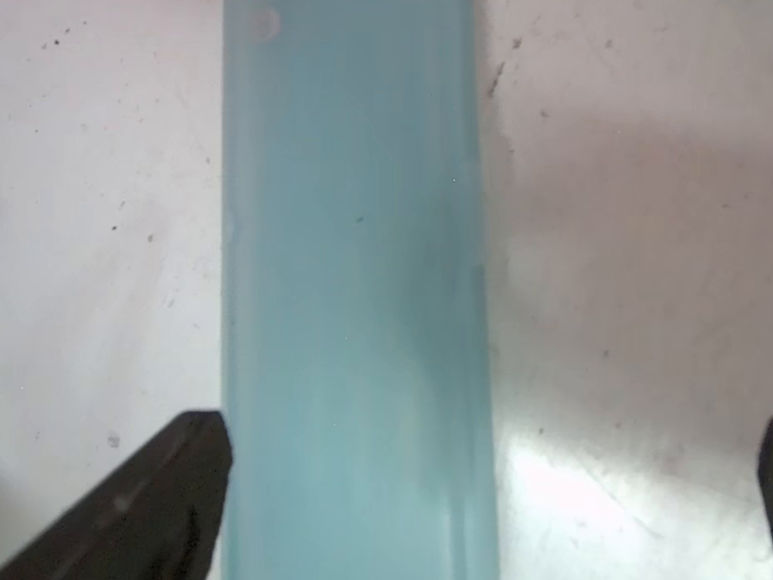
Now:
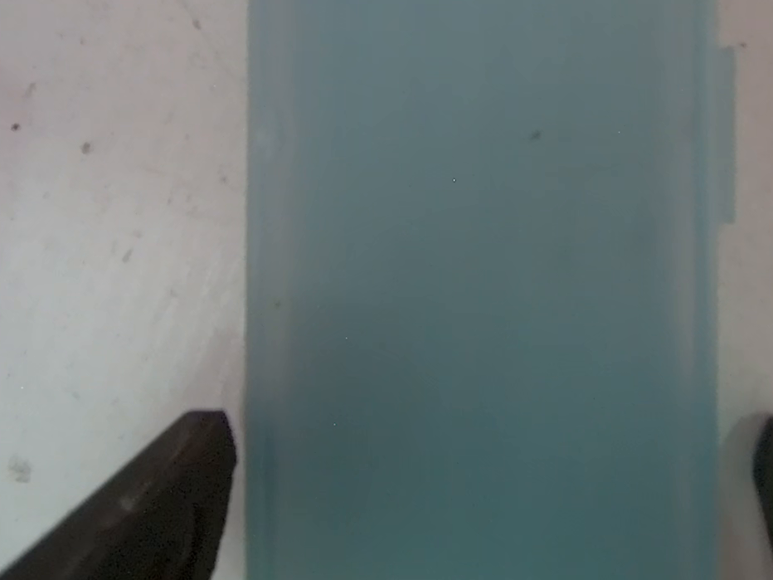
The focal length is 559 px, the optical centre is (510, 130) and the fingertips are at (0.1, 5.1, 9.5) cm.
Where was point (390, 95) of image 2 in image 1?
[298, 200]
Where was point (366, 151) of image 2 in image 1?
[286, 233]
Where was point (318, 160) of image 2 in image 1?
[262, 240]
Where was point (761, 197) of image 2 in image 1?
[527, 248]
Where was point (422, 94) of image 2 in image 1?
[315, 198]
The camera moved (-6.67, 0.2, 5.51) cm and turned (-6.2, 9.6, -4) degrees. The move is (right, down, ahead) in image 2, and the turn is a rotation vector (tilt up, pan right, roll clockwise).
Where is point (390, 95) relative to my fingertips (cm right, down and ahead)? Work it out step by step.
Match in image 1: (298, 200)
Lens distortion: small
Corrected for the turn = (298, 200) rotated by (6.2, -9.6, 4) degrees = (182, 123)
Parallax in x = 182 - 390 = -208 px
Pixels from centre = 182 - 510 = -328 px
Depth = (focal length * move right - pixels from centre * move ahead) / parallax = (559 * (-6.67) - (-328) * 5.51) / (-208) = (-3728.53 - (-1807.28)) / (-208) = -1921.25 / (-208) = 9.2 cm
Right of the camera = (x - centre x) * depth / focal length = (390 - 510) * 9.2 / 559 = -2.0 cm
Down from the camera = (y - centre y) * depth / focal length = (95 - 130) * 9.2 / 559 = -0.6 cm
From the fingertips = (right, down, depth) - fingertips = (-2.0, -0.6, 9.2) - (0.1, 5.1, 9.5) = (-2.1, -5.7, -0.3) cm
Between the fingers? no
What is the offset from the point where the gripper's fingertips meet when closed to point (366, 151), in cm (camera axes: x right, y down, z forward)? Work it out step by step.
Match in image 1: (286, 233)
Lens distortion: small
Corrected for the turn = (286, 233) rotated by (6.2, -9.6, 4) degrees = (167, 157)
Parallax in x = 167 - 366 = -199 px
Pixels from centre = 167 - 510 = -343 px
Depth = (focal length * move right - pixels from centre * move ahead) / parallax = (559 * (-6.67) - (-343) * 5.51) / (-199) = (-3728.53 - (-1889.93)) / (-199) = -1838.6 / (-199) = 9.2 cm
Right of the camera = (x - centre x) * depth / focal length = (366 - 510) * 9.2 / 559 = -2.4 cm
Down from the camera = (y - centre y) * depth / focal length = (151 - 130) * 9.2 / 559 = 0.3 cm
From the fingertips = (right, down, depth) - fingertips = (-2.4, 0.3, 9.2) - (0.1, 5.1, 9.5) = (-2.5, -4.8, -0.3) cm
Between the fingers? no
